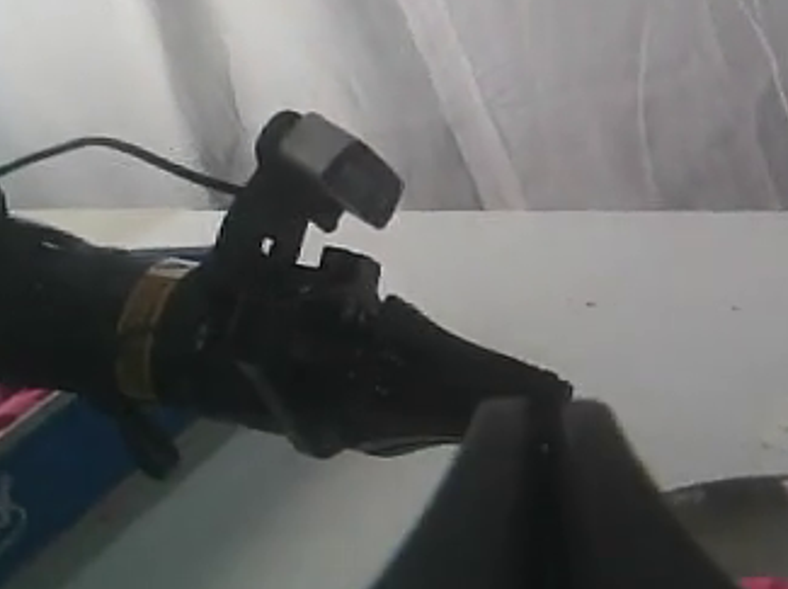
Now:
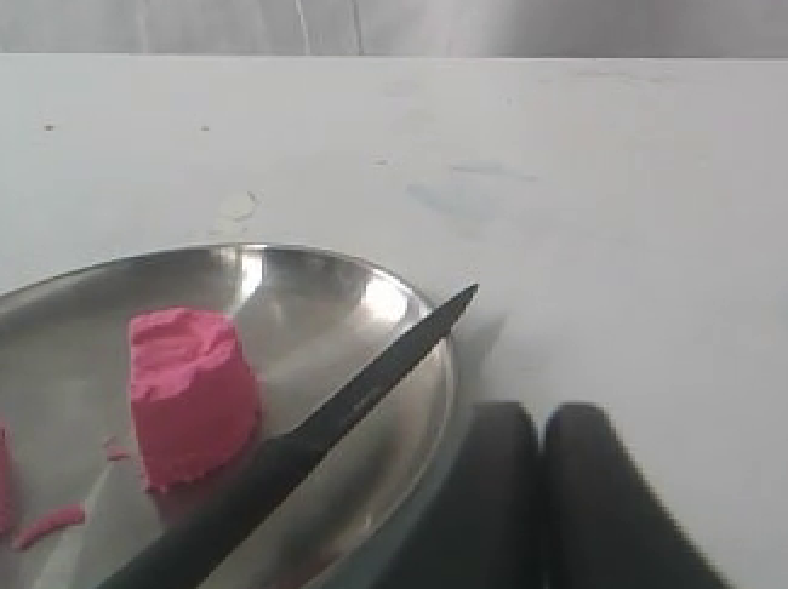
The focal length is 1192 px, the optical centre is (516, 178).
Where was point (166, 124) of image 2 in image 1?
[695, 305]
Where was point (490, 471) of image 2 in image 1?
on the gripper
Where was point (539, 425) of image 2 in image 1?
on the gripper
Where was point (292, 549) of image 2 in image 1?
out of view
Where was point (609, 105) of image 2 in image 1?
out of view
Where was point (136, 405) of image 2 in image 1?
out of view
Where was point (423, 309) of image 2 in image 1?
out of view
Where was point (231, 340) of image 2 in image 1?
out of view
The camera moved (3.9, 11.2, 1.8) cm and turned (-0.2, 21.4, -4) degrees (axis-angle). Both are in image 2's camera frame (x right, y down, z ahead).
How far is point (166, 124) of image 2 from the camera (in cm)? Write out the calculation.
Match in image 1: (695, 305)
Lens distortion: small
Without the rotation = (695, 305) rotated by (0.2, -21.4, 4) degrees = (235, 299)
Parallax in y = 299 − 124 = 175 px
Pixels from centre = 299 − 178 = 121 px
Depth = (focal length × move down − pixels from centre × move ahead) / parallax = (1192 × 11.2 − 121 × 1.8) / 175 = (13350.4 − 217.8) / 175 = 13132.6 / 175 = 75.0 cm
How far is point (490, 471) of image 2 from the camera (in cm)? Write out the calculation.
Match in image 1: it moves with the camera, so can't triangulate
Estimated depth ≈ 9.3 cm
